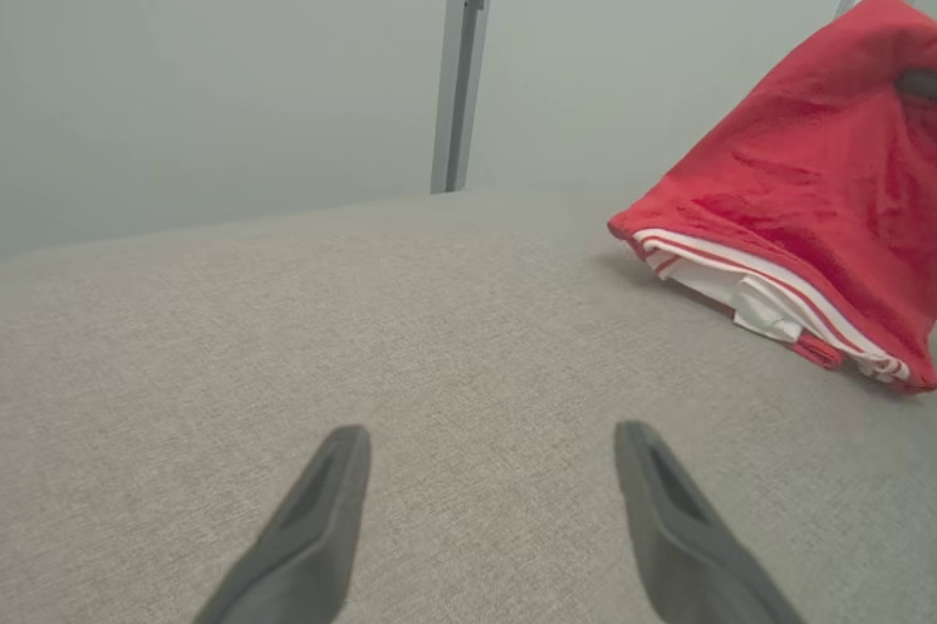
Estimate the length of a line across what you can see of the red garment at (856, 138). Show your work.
True span ~ 15.7 cm
Endpoints: (790, 271), (921, 12)
Apparent span = sqrt((921 - 790)**2 + (271 - 12)**2) = 290 px
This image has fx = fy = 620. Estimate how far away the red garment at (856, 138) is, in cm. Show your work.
Depth = focal length * true span / apparent span = 620 * 15.7 / 290 = 33.6 cm
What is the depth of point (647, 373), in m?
0.296
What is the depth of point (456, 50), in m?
0.761
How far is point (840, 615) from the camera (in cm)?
21.3
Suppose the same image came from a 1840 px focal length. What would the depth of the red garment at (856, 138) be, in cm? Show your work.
Depth = focal length * true span / apparent span = 1840 * 15.7 / 290 = 99.6 cm
